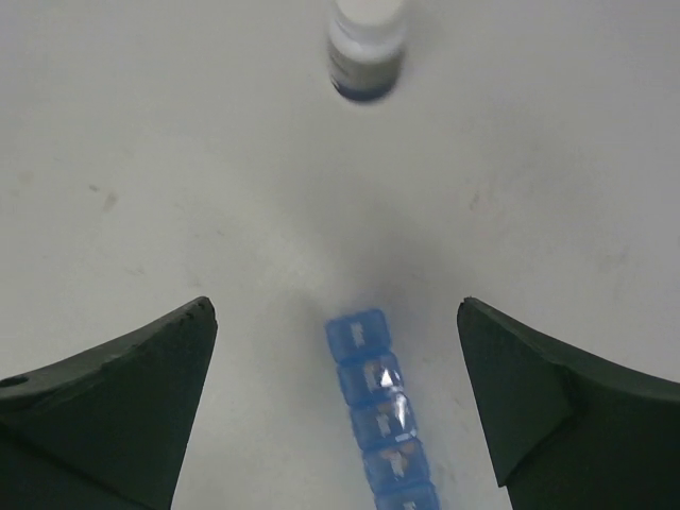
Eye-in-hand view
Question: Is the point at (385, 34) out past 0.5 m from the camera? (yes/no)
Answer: no

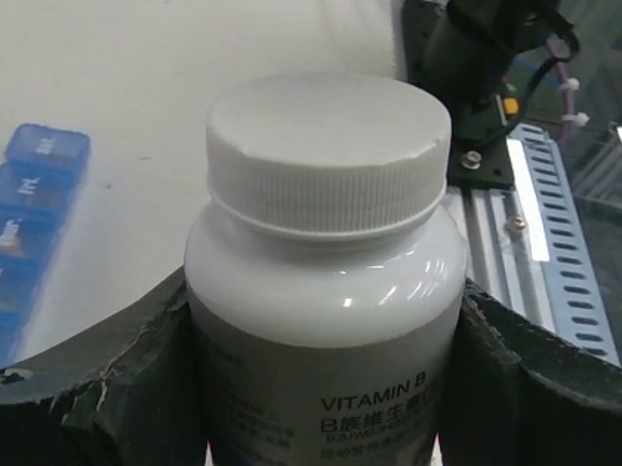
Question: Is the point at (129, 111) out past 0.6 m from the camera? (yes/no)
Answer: no

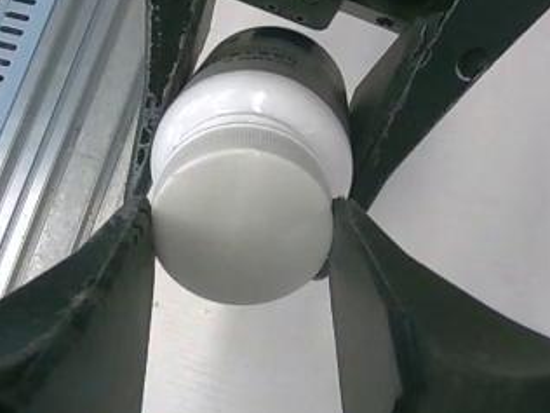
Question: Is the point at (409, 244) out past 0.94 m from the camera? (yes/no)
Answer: no

